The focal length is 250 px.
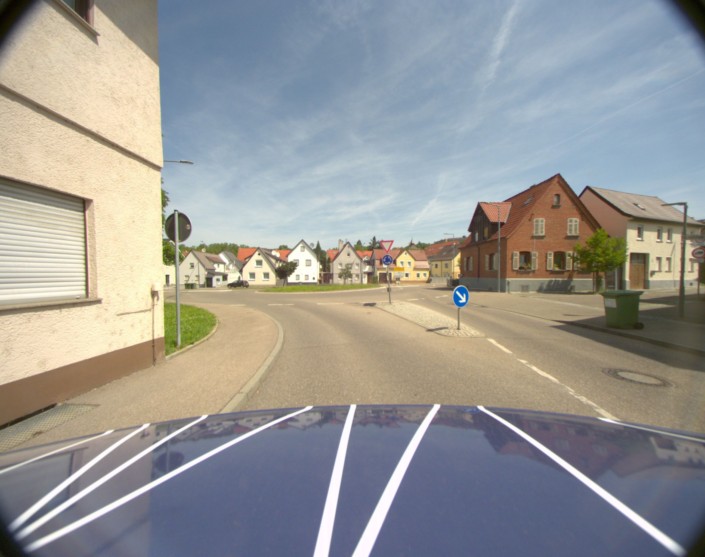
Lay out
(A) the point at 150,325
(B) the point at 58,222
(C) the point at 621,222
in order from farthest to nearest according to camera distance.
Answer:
1. (C) the point at 621,222
2. (A) the point at 150,325
3. (B) the point at 58,222

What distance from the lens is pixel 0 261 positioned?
7.97 ft

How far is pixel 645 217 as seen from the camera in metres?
21.9

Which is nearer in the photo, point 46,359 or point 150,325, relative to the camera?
point 46,359

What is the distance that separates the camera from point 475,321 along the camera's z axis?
31.5ft

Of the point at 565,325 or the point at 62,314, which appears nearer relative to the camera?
the point at 62,314

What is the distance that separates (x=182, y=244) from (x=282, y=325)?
16.8 ft

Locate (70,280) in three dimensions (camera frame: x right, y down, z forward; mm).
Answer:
(-3445, -8, 3010)

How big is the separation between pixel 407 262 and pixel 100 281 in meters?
53.5

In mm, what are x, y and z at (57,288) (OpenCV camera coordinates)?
(-3466, 82, 2893)

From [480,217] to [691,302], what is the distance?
15178 millimetres

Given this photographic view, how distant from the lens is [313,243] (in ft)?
183

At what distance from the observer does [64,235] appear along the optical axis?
9.72 ft

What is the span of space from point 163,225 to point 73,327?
2494 millimetres

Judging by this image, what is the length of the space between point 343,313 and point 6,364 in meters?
9.91

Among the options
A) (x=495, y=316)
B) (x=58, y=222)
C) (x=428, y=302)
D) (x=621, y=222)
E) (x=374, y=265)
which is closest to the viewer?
(x=58, y=222)

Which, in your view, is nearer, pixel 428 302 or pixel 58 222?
pixel 58 222

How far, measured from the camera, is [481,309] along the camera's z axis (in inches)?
530

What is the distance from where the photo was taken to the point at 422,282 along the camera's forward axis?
5534 cm

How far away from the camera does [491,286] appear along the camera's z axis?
75.6 ft

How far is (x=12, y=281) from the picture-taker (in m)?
2.51

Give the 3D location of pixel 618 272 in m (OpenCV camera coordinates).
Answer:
(22.30, -0.71, 20.85)

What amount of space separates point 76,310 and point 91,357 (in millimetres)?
618
